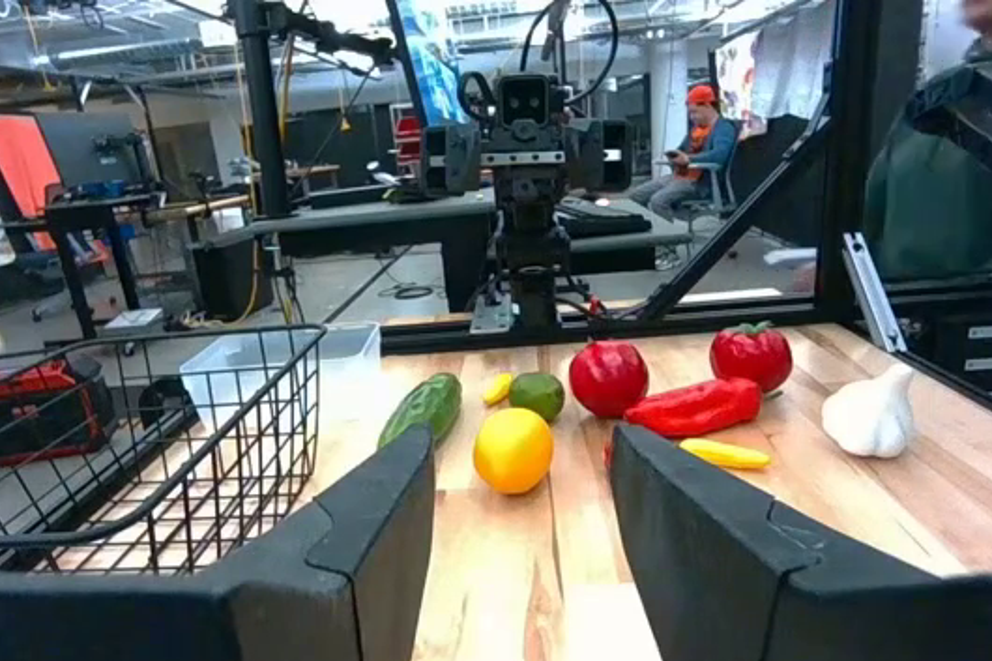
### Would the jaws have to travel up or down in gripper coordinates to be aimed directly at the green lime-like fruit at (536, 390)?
Move the gripper down.

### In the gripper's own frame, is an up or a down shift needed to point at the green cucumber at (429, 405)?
Go down.

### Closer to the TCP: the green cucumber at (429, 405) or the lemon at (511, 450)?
The lemon is the closer one.

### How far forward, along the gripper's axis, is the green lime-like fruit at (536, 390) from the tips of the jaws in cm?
That'd be 40 centimeters.

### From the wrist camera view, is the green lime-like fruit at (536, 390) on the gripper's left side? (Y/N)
N

